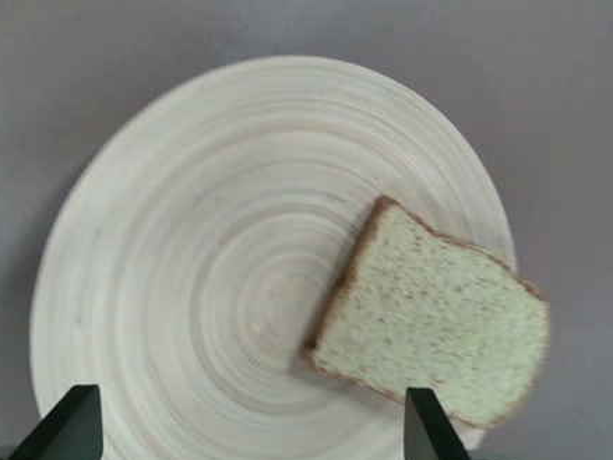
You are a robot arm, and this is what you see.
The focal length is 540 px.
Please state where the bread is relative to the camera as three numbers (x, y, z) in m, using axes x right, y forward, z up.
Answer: (0.088, 0.339, -0.058)
